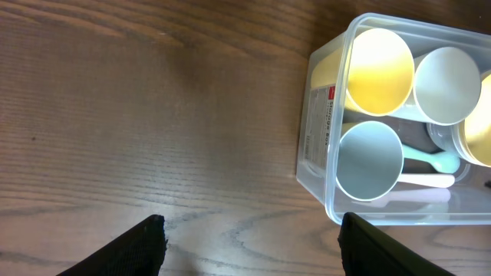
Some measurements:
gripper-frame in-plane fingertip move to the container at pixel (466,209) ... right 0.26 metres / down 0.13 metres
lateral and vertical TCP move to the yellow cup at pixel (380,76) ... right 0.13 metres / up 0.02 metres
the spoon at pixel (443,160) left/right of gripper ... right
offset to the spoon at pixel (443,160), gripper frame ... right 0.28 metres / down 0.11 metres / forward 0.23 metres
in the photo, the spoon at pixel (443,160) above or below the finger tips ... above
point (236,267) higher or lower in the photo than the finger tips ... lower
